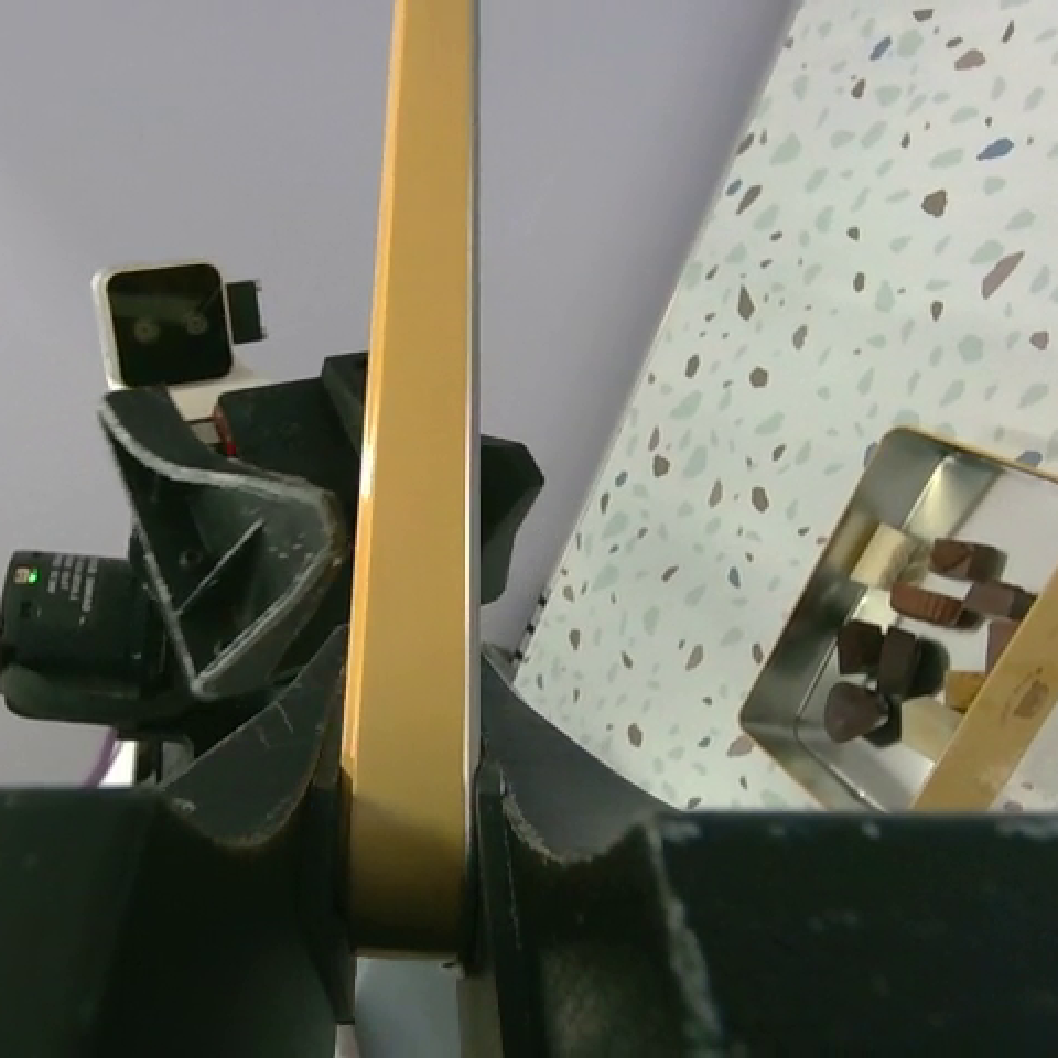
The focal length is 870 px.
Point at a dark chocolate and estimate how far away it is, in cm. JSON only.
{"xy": [858, 710], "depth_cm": 45.8}
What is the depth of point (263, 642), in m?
0.215
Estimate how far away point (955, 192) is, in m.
0.500
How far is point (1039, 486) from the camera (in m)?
0.420
